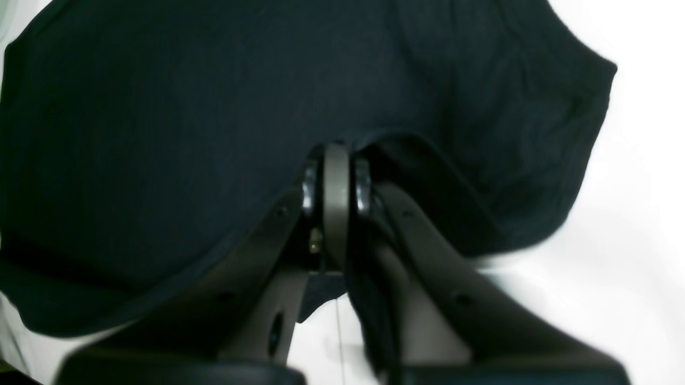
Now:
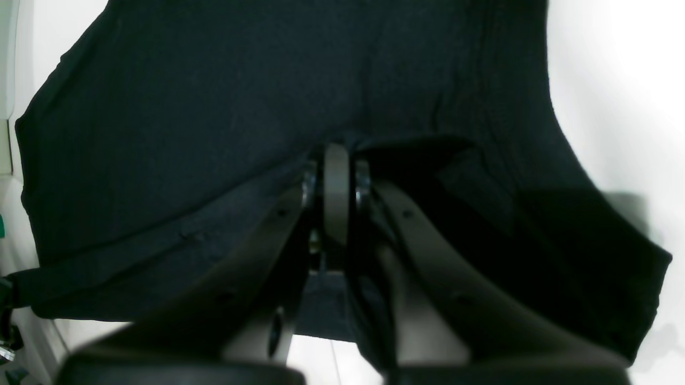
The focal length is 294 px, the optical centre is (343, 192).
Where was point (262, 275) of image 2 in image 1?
on the gripper
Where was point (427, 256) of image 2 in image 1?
on the gripper
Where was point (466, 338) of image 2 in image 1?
on the gripper
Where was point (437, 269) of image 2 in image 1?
on the gripper
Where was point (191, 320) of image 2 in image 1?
on the gripper
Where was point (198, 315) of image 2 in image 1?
on the gripper
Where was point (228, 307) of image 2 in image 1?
on the gripper
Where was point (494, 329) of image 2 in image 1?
on the gripper
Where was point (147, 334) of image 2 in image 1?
on the gripper
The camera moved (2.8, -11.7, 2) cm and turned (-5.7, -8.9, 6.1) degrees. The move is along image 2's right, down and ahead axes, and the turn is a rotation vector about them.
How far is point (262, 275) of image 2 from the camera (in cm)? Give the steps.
Same point in image 1: it moves with the camera, so can't triangulate
Estimated depth: about 6.3 cm
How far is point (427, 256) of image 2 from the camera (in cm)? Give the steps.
Same point in image 1: it moves with the camera, so can't triangulate
Estimated depth: about 6.8 cm
